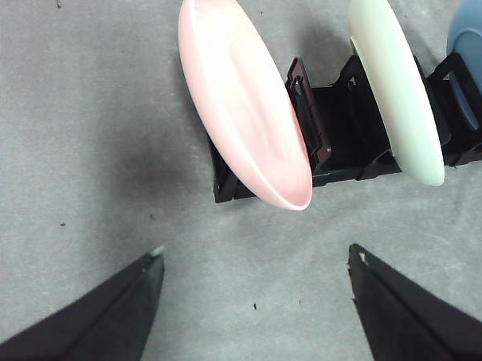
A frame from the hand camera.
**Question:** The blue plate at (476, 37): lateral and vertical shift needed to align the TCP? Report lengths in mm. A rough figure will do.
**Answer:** 221 mm to the right and 68 mm up.

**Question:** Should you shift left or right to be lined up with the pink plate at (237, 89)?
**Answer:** Left.

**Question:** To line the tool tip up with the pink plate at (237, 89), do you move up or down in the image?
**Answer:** Up.

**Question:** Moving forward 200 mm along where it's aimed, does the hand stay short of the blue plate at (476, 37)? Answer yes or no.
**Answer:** Yes.

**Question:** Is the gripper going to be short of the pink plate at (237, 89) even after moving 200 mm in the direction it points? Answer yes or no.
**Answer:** Yes.

